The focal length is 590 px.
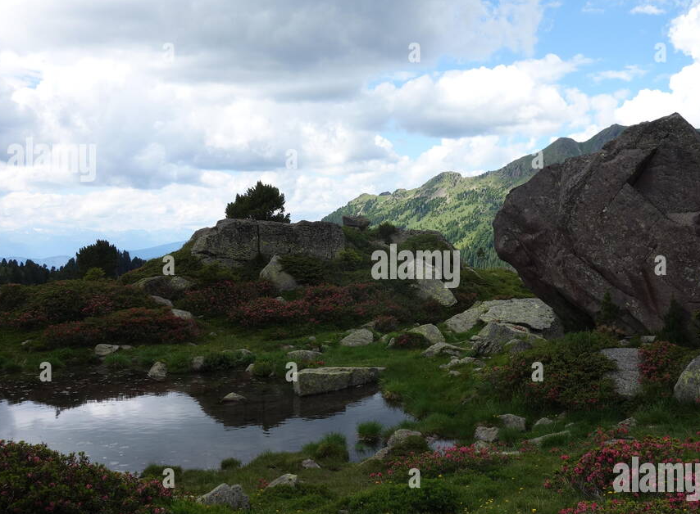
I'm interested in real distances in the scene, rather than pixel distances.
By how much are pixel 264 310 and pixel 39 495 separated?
34670mm

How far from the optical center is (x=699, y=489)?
453 inches

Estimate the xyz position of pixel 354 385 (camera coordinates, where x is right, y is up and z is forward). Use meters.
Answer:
(0.27, -7.04, 31.80)

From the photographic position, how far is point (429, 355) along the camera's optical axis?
34909 millimetres

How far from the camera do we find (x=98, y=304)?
45.7 metres

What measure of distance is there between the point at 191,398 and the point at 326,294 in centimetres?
2259

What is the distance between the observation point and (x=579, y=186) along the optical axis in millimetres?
27985

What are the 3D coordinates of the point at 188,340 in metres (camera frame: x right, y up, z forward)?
(-11.19, -5.99, 42.61)

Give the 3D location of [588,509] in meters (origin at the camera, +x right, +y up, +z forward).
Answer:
(4.80, -5.10, 11.12)

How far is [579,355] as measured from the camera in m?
23.2

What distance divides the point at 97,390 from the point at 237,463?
47.3 feet

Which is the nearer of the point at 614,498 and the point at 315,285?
the point at 614,498

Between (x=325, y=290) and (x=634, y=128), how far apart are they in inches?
1178

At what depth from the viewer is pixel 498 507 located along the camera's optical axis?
42.6 ft

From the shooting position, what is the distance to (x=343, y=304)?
162 ft

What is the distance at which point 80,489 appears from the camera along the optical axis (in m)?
12.6

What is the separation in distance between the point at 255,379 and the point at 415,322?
18247 millimetres

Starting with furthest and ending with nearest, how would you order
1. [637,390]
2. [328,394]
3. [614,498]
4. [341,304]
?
[341,304] → [328,394] → [637,390] → [614,498]

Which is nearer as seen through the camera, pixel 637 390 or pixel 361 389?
pixel 637 390

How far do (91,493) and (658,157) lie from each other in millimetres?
26165

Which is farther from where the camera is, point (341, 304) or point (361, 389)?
point (341, 304)

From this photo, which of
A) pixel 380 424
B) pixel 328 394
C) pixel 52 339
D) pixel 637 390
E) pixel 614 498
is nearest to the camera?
pixel 614 498

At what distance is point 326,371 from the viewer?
105 feet
